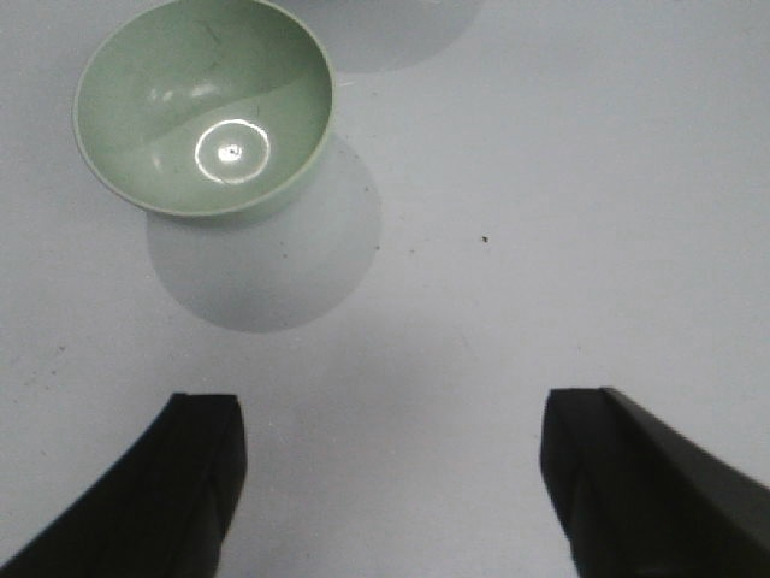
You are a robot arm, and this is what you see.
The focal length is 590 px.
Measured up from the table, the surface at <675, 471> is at 9 in.
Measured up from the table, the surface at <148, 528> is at 9 in.
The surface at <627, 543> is 9 in above the table.
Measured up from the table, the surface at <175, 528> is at 9 in.
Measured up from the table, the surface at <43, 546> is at 9 in.
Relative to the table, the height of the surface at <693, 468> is 9 in.
